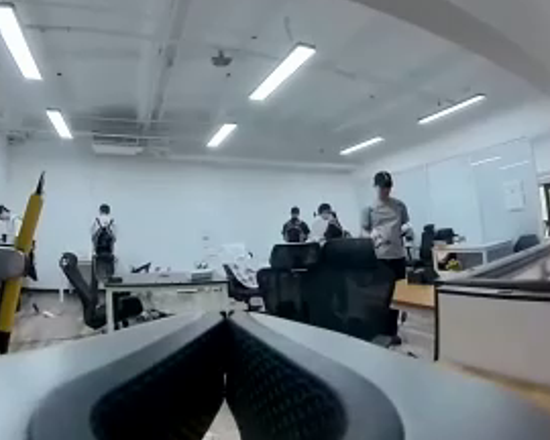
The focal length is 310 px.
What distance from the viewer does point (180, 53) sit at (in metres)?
3.667

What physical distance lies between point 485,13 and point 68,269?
3.894 metres

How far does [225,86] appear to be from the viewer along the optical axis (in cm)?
477.9

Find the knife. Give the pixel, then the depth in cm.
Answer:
(7,306), 20.3 cm

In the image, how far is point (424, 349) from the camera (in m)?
3.111

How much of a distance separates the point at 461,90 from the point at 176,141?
5.665 m

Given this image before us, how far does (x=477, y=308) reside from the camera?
35.91 inches

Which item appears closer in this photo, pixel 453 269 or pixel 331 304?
pixel 331 304

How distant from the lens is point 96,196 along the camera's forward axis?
5.195m

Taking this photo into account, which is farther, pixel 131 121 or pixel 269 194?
pixel 269 194

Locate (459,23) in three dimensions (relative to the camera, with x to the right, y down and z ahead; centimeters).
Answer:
(97.1, -94.8, 127.0)

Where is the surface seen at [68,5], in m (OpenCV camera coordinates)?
(-1.928, -1.989, 2.060)

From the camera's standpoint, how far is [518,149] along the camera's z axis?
4.520 metres

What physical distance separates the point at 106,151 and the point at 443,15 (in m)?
5.688

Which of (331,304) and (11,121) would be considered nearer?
(331,304)

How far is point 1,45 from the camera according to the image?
243.5cm

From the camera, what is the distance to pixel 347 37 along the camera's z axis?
3.739m

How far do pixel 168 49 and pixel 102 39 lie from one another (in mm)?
826
